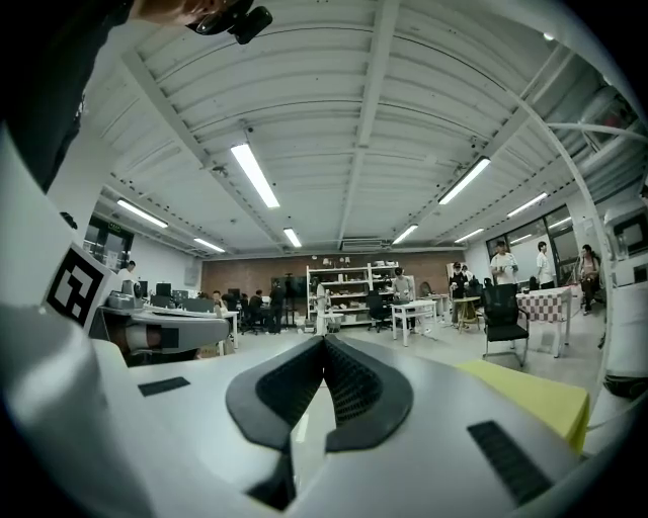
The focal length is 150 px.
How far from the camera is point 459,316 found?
2597 millimetres

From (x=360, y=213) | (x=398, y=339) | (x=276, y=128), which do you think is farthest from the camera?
(x=360, y=213)

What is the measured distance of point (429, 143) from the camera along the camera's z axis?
146.7 centimetres

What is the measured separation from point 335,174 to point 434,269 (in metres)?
4.489

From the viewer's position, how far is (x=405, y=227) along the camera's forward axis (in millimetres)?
3955

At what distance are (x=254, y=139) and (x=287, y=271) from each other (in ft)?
12.392

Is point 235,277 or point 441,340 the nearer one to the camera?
point 441,340

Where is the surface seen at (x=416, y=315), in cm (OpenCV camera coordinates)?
(170.1, 102.1, 253.1)

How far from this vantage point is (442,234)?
432.1 cm

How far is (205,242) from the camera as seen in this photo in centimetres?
357.8

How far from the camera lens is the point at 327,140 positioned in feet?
5.133

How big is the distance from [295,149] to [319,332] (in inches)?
141.70

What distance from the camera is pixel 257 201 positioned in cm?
266.6

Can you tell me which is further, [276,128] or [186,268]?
[186,268]

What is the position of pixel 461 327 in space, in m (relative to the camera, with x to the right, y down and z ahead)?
(2.827, 1.393, 2.423)

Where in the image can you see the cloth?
(536, 398)

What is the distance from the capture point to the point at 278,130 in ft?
4.509

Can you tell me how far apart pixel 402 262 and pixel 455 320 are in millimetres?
2321
